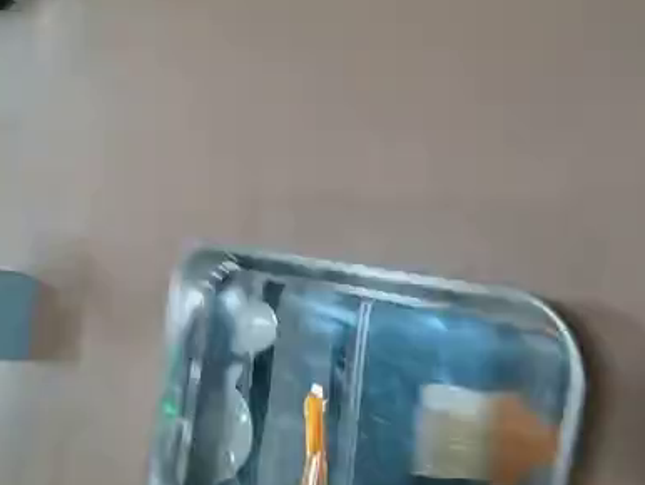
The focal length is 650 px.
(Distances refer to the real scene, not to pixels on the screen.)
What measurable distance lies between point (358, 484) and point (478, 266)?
11.3cm

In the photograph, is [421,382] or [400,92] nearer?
[421,382]

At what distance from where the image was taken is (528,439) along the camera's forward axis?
222mm

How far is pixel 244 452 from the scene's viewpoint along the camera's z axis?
35.5 centimetres

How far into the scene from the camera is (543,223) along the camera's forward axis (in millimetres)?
237

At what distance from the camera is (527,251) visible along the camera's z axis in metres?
0.241

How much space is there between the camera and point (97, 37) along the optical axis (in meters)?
0.642

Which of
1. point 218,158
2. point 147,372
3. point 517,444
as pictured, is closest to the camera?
point 517,444

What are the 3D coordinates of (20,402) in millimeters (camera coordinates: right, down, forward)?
(-315, 168, 674)

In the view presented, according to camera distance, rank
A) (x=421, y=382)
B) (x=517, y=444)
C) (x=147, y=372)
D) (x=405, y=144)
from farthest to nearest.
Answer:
(x=147, y=372)
(x=405, y=144)
(x=421, y=382)
(x=517, y=444)

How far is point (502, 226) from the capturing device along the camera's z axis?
0.251 metres

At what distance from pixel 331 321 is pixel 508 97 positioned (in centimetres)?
13.1

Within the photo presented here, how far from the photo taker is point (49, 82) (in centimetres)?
74.9

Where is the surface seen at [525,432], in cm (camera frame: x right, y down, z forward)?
(7.3, 6.8, 22.4)

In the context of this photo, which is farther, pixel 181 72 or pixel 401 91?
pixel 181 72

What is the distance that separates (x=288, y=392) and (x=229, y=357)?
0.059 metres

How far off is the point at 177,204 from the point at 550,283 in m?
0.300

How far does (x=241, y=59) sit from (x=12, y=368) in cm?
48.3

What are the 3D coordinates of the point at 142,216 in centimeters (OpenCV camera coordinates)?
(-13.8, -1.9, 50.6)

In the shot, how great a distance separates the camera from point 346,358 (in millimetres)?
303

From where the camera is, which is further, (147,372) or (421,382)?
(147,372)

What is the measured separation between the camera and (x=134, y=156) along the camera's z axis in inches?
21.10

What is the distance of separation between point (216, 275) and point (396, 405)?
0.158 metres
